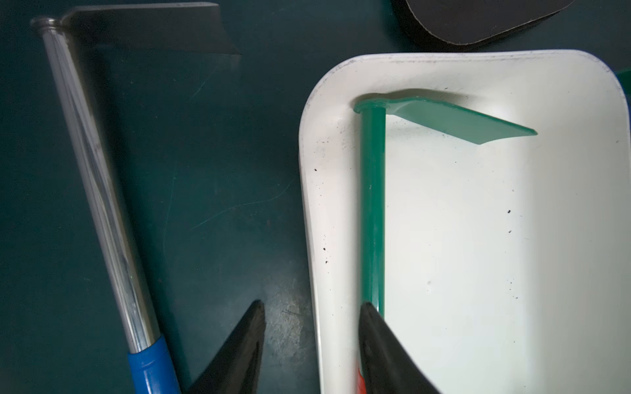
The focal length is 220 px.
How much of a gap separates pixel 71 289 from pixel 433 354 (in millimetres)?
338

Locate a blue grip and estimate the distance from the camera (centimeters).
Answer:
(155,371), 17.4 centimeters

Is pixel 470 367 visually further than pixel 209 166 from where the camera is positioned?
Yes

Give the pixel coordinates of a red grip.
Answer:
(362, 386)

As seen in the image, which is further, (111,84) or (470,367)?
(470,367)

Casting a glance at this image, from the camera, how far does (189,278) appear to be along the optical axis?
198mm

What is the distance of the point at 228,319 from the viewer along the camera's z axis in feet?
0.663

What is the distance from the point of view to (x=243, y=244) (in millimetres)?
203

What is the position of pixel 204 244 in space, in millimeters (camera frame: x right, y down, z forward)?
(-97, 45, 199)

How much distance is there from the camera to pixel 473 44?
0.697ft

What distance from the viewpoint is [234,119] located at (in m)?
0.201

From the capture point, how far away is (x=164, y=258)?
0.195 meters

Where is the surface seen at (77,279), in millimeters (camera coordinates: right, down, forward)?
(-199, 70, 186)

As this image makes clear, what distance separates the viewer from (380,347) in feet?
0.232

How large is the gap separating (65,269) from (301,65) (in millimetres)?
263

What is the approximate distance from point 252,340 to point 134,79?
22.3cm

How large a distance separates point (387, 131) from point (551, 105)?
5.66 inches

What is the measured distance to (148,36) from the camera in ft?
0.584
